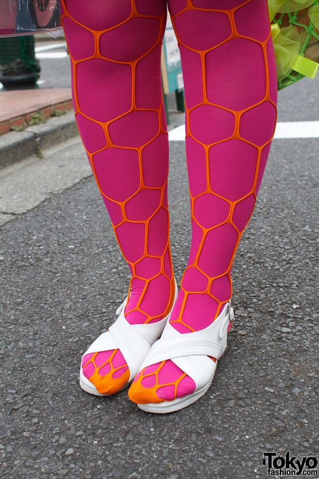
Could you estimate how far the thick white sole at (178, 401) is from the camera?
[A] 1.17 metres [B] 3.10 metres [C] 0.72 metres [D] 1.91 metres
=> [A] 1.17 metres
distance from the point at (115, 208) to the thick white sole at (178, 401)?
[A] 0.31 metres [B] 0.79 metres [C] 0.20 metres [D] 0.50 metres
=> [A] 0.31 metres
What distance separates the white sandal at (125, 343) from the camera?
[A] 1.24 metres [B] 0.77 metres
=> [A] 1.24 metres
